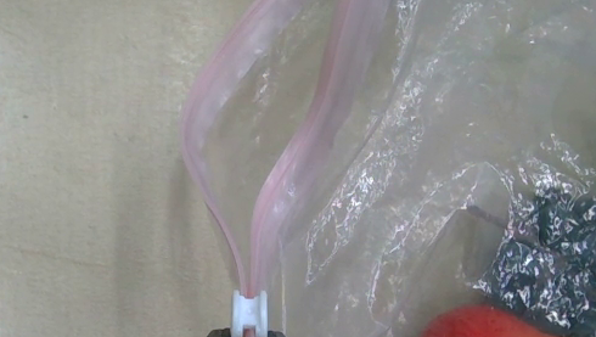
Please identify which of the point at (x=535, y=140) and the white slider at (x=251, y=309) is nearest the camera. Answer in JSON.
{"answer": "white slider at (x=251, y=309)"}
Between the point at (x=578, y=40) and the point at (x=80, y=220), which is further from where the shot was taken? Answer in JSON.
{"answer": "point at (x=578, y=40)"}
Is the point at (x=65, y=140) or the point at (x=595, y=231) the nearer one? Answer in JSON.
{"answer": "point at (x=65, y=140)"}
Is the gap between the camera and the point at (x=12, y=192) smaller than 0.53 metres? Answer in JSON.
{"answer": true}
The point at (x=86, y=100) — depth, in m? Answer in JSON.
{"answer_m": 0.232}
